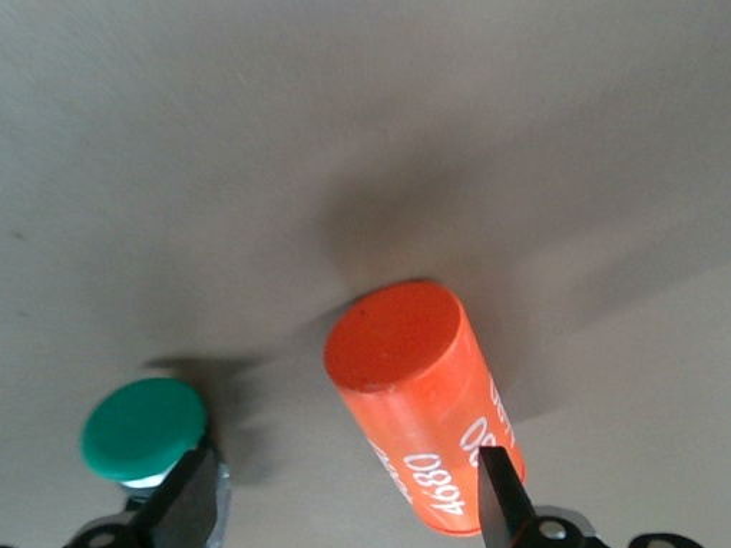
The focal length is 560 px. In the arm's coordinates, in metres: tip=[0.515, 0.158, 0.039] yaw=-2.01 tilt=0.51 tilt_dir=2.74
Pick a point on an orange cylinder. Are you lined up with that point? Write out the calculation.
Orange cylinder: at (422, 409)
Spot straight below the gripper: (351, 358)
Error right in the image ≈ 0.022 m
Error up in the image ≈ 0.020 m, after correcting for the viewing angle (in raw pixels, the point is below the landing spot)
Image right, in the arm's axes = (cos(yaw), sin(yaw)) = (cos(-2.01), sin(-2.01)) = (-0.425, -0.905)
Image up, in the arm's axes = (-sin(yaw), cos(yaw)) = (0.905, -0.425)
Move = error right × image right + error up × image up = 0.022 × (-0.425, -0.905) + 0.020 × (0.905, -0.425) = (0.009, -0.028) m
Target = tip + move = (0.515, 0.158) + (0.009, -0.028) = (0.524, 0.130) m
Length of the move = √(0.009² + (-0.028)²) = 0.029 m
Lined up (within 0.02 m)? 0.029 ≥ 0.02, so no
